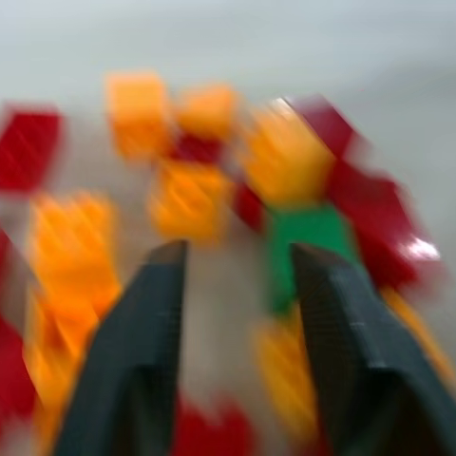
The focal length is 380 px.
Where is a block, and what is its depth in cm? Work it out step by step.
Location: (139, 108)
Endpoints: (107, 117), (169, 114)
Size in the image = √((169 - 107)² + (117 - 114)²) = 62 px
Physical size ≈ 3.3 cm
Distance from the camera = focal length × physical size / size in the image = 380 × 3.3 / 62 = 20.2 cm
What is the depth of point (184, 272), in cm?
8.1
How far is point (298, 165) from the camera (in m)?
0.158
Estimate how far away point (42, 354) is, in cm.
11.5
